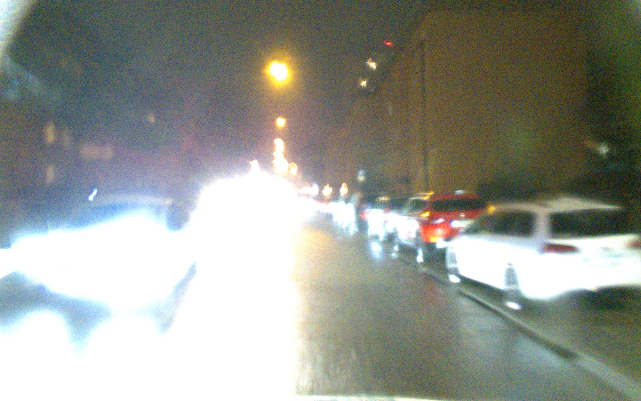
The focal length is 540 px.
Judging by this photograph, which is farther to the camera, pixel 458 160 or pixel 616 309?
pixel 458 160

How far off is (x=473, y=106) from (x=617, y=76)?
26.5m

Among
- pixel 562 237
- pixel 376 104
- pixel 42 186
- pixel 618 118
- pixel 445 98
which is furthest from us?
pixel 376 104

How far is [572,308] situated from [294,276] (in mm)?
5600

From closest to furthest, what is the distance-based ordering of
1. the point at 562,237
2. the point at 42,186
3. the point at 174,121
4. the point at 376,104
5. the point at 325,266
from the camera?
the point at 562,237 < the point at 325,266 < the point at 174,121 < the point at 42,186 < the point at 376,104

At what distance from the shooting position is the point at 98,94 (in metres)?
23.0

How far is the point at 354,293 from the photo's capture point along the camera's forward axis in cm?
864

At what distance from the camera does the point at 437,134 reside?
1662 inches

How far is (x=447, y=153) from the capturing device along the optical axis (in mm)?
42279

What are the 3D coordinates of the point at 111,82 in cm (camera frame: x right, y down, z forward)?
(-994, -505, 2495)

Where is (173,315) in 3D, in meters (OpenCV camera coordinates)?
(-1.95, 1.44, 6.86)

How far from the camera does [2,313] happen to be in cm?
649

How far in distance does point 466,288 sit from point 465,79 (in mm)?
35560

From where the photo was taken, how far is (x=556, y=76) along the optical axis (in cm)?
4242

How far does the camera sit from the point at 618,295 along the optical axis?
255 inches

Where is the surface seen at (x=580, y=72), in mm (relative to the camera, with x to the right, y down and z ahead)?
(20104, -9351, 42491)

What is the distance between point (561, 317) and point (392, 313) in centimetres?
211

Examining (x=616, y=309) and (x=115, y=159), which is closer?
(x=616, y=309)

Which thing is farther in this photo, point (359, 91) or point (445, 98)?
point (359, 91)

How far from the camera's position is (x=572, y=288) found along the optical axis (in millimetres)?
6532

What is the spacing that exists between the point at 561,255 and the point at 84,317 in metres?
6.16

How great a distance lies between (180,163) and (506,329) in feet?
159

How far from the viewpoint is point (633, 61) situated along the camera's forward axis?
15.2 metres
